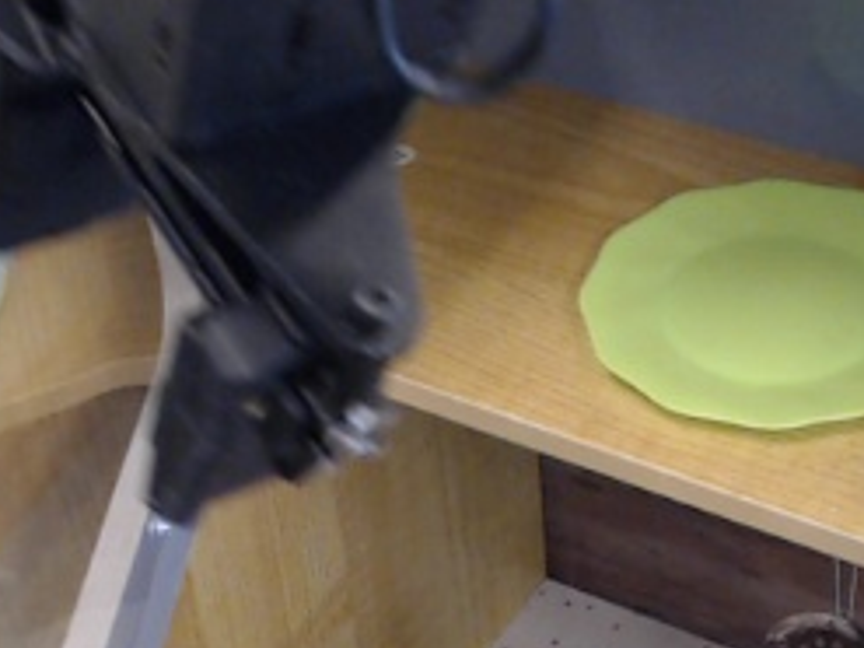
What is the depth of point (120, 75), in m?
0.273
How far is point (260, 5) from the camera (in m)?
0.254
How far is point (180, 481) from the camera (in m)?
0.304
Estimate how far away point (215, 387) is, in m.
0.278
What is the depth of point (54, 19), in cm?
30.0
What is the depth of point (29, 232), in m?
0.336
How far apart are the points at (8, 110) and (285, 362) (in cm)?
6.7
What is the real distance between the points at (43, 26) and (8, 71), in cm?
0.8
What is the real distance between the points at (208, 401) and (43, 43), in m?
0.061
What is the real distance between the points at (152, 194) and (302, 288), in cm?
4.3
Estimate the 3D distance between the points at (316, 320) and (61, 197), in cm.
8.8
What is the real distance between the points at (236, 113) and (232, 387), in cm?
3.4
